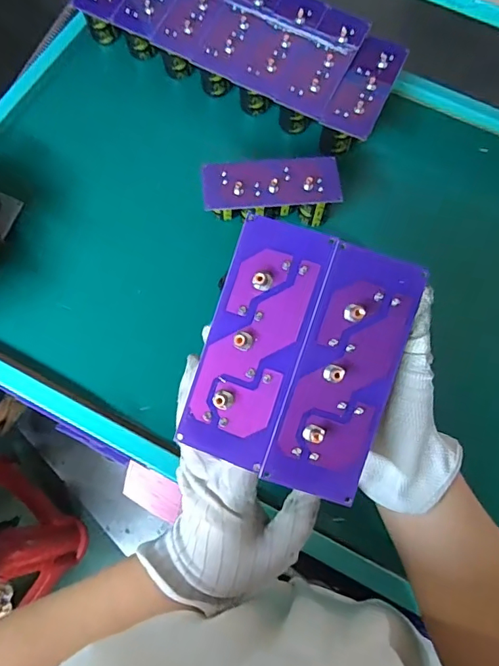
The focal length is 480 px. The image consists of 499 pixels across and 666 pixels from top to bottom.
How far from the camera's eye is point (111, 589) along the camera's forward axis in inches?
12.30

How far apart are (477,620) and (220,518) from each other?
16.0 centimetres

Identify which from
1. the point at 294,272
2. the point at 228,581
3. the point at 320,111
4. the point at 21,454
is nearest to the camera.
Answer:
the point at 294,272

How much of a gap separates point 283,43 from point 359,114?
12.1cm

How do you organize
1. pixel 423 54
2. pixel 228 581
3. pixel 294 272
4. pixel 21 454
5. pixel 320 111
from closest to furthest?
pixel 294 272, pixel 228 581, pixel 320 111, pixel 21 454, pixel 423 54

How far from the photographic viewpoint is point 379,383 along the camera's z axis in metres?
0.265

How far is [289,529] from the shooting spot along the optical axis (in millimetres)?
292

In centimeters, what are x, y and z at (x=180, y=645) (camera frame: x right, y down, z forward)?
(-3.4, 15.3, 23.4)

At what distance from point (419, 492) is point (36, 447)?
119.6 centimetres

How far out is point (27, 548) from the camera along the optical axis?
3.399ft

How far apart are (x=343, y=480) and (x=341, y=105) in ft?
1.370

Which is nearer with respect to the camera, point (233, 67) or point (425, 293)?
point (425, 293)

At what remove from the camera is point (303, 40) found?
539mm

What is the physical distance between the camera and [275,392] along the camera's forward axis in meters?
0.266

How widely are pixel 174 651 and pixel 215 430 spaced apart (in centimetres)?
10.7

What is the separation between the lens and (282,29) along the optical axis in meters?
0.543

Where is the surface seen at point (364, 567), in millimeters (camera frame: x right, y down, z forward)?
(100, 206, 417)

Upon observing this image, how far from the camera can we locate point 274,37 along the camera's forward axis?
53.9cm

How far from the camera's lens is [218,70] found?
1.779ft

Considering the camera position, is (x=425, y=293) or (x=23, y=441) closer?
(x=425, y=293)

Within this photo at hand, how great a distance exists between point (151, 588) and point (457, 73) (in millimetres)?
1612

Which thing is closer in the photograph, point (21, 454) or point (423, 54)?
point (21, 454)

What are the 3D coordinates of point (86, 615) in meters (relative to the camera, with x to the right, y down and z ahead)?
(-0.104, 0.181, 0.304)
